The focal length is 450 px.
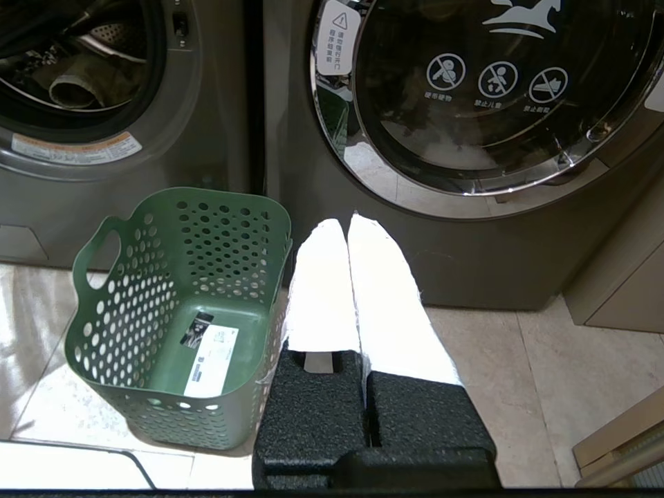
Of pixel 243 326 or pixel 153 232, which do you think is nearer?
pixel 153 232

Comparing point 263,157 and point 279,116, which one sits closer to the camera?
point 279,116

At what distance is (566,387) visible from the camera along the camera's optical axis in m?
0.963

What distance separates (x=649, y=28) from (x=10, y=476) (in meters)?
0.980

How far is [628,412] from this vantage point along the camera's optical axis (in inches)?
29.32

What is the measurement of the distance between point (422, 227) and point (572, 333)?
489mm

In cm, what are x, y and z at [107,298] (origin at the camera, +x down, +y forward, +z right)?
(7.6, 68.0, -34.9)

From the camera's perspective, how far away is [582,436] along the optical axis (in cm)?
90.1

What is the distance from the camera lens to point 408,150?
0.745 m

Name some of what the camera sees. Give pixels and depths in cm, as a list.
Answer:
- basket (182, 312): 96.2 cm

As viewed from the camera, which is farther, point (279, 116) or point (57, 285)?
point (57, 285)

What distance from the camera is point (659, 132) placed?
69.2 cm

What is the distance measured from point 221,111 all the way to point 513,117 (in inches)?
18.21

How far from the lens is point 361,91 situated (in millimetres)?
665

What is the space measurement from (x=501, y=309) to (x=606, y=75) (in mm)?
558

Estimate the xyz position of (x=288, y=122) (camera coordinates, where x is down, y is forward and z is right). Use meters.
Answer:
(-0.207, 0.728, -0.070)

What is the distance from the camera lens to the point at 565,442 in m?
0.890

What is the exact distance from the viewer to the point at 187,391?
2.806 ft
